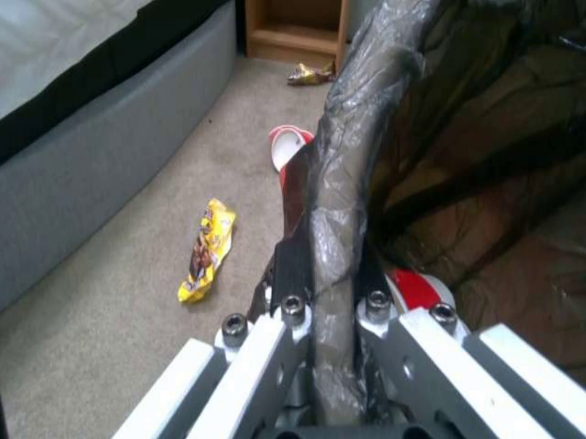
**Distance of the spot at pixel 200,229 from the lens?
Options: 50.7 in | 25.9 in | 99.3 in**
25.9 in

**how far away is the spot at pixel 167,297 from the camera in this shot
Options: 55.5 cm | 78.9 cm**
55.5 cm

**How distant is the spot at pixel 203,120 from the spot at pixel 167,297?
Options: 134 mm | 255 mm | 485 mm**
485 mm

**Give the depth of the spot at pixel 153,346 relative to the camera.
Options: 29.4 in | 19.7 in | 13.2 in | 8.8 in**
19.7 in

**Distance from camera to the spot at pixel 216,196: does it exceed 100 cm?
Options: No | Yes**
No

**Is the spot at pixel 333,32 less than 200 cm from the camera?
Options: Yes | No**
Yes

